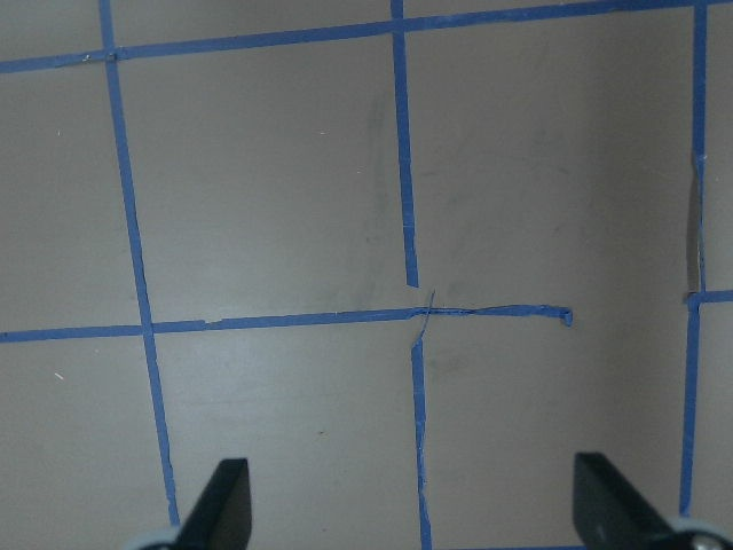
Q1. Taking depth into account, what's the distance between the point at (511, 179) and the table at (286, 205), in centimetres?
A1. 19.0 cm.

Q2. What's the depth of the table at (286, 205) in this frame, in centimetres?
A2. 45.6 cm.

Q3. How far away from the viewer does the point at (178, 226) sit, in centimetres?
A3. 46.6 cm.

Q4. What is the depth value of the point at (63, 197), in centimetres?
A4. 46.7 cm.

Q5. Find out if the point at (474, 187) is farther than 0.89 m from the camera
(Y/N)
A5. N.

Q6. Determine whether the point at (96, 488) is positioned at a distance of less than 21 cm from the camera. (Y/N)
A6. N.

